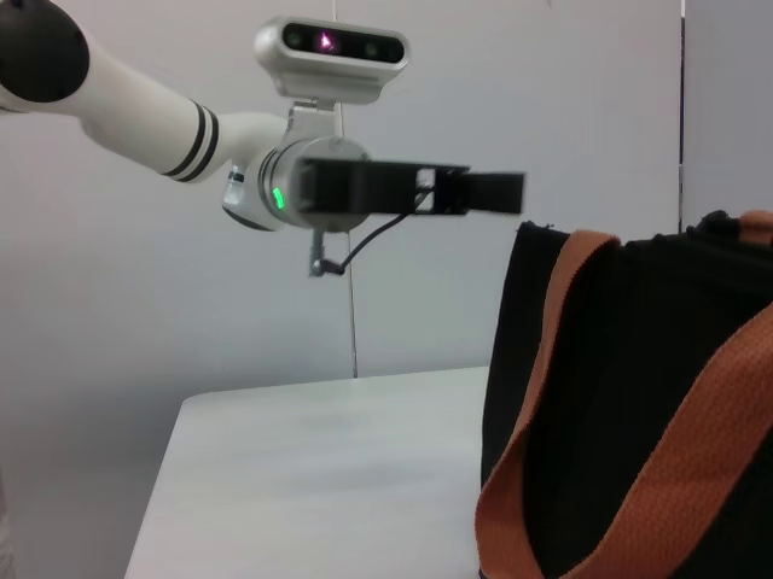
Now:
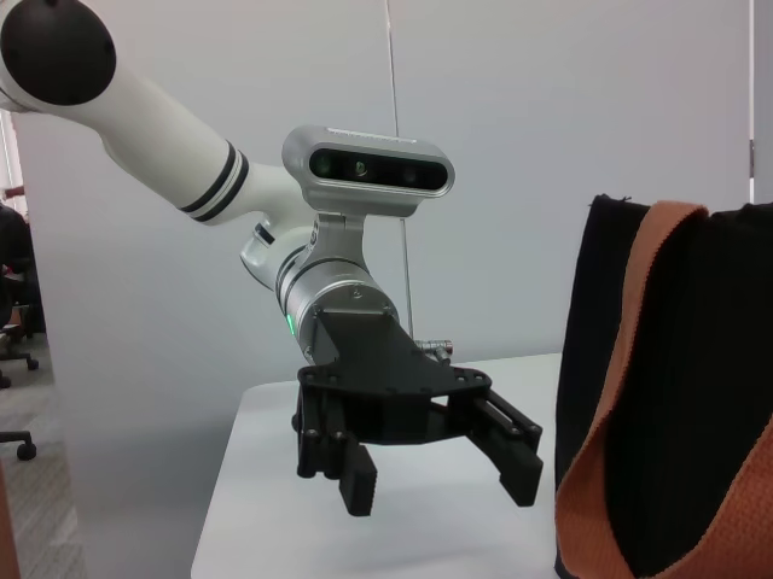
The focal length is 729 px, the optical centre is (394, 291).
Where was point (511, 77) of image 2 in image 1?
[455, 97]
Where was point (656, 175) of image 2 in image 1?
[591, 196]
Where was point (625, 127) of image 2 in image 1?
[562, 149]
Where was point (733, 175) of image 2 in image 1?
[663, 198]
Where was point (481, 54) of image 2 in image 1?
[427, 74]
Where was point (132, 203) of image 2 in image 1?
[73, 208]
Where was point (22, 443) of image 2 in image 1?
out of view
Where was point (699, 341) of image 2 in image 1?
[609, 362]
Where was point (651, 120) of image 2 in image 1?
[587, 143]
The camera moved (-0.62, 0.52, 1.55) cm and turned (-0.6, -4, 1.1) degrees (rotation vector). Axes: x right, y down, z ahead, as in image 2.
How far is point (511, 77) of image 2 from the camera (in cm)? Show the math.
In image 1: (455, 97)
Lens distortion: small
With the camera's turn undone = (455, 97) rotated by (0.6, 4, -1.1) degrees = (503, 86)
Disparity in y = 86 - 77 = 9 px, too small to triangulate
Estimated depth ≈ 82.1 cm
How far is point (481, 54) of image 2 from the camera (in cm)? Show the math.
In image 1: (427, 74)
Lens distortion: small
With the camera's turn undone = (427, 74) rotated by (0.6, 4, -1.1) degrees = (474, 63)
Disparity in y = 63 - 54 = 9 px, too small to triangulate
Estimated depth ≈ 81.3 cm
